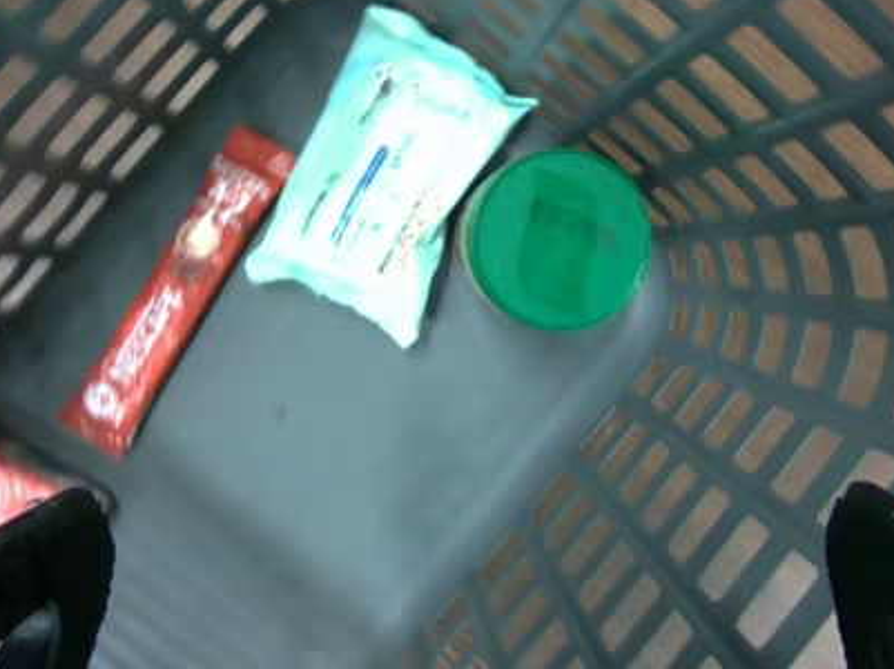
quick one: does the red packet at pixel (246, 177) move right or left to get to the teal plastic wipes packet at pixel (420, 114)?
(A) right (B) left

(A) right

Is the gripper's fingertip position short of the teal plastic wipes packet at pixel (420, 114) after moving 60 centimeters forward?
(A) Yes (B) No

(B) No

